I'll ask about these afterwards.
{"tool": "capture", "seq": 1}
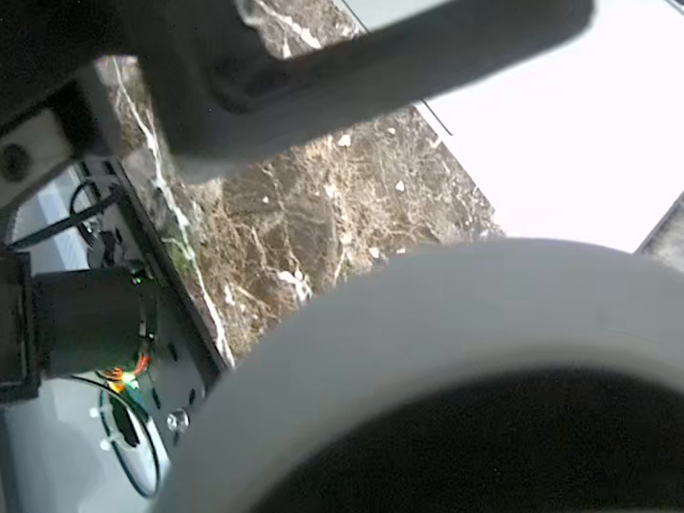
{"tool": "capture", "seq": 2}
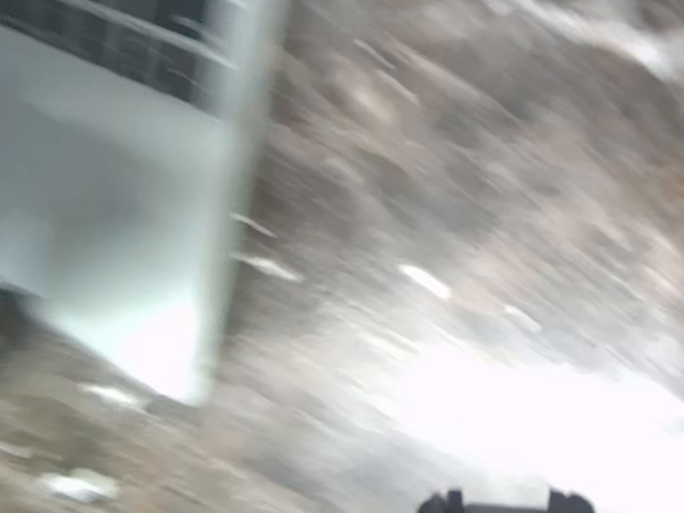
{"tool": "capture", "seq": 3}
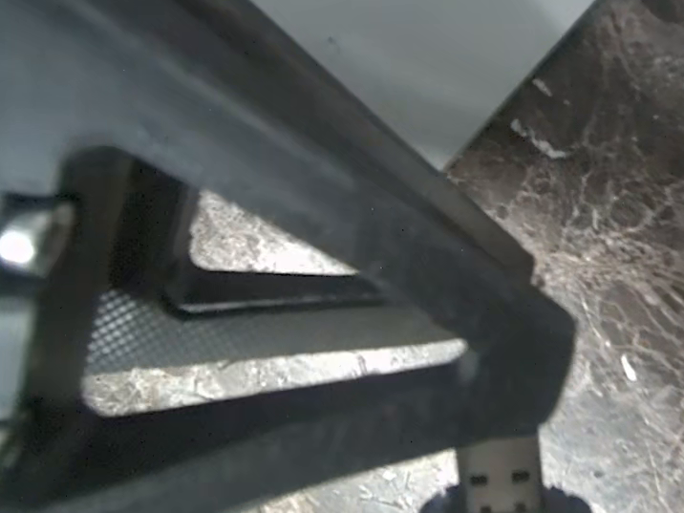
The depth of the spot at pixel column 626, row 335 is 15.9 centimetres.
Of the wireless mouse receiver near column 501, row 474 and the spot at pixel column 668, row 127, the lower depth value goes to the wireless mouse receiver near column 501, row 474.
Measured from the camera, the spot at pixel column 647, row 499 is 16.1 centimetres away.
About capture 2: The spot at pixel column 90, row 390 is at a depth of 29.4 centimetres.
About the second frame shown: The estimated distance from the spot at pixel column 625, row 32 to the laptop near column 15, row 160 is 23.5 centimetres.
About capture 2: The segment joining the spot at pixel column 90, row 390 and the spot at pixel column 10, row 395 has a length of 5.0 centimetres.
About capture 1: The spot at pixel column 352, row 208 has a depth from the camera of 31.9 centimetres.
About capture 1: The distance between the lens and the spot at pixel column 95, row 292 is 47.2 centimetres.
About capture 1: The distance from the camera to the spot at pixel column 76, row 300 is 46.6 centimetres.
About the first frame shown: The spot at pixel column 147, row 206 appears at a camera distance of 51.4 centimetres.
